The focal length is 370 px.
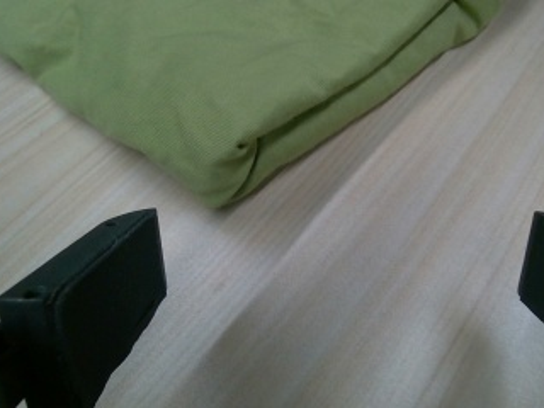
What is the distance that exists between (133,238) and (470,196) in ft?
0.360

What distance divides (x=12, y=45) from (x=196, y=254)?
141 mm

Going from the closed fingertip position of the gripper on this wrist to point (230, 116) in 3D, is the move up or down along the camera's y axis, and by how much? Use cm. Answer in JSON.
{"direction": "up", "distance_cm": 3.4}

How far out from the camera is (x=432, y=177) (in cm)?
13.1

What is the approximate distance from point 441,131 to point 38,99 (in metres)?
0.182

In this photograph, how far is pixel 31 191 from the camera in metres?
0.155

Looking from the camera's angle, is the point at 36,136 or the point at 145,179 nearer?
the point at 145,179

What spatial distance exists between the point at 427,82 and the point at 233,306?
4.82 inches

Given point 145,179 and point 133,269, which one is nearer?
point 133,269

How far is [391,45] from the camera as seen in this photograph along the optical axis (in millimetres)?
132

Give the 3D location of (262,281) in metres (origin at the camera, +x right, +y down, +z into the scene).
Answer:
(-0.003, 0.025, 0.121)

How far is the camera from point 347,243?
0.123 metres

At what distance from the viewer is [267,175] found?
142 mm

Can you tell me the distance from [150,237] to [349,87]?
8.8 cm

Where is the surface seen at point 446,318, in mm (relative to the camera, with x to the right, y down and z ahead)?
(53, 35, 107)

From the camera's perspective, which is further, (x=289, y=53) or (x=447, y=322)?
(x=289, y=53)

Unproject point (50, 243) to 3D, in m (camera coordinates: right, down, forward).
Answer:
(-0.080, 0.014, 0.141)

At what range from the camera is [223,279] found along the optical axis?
4.87 inches

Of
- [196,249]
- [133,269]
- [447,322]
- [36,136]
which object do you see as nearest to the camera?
[133,269]

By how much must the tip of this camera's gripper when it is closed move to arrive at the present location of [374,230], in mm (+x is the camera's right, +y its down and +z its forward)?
(15, 2, 12)

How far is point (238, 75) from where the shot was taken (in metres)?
0.125

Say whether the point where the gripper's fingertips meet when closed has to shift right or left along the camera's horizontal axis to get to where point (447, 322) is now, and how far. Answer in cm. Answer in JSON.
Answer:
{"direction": "right", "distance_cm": 3.2}

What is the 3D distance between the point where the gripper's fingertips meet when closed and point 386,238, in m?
0.021

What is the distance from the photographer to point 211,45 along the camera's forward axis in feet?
0.461

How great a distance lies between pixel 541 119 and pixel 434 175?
0.053 m

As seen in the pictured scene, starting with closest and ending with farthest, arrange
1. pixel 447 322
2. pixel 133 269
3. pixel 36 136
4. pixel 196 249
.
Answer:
1. pixel 133 269
2. pixel 447 322
3. pixel 196 249
4. pixel 36 136

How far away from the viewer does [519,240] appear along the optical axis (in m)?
0.115
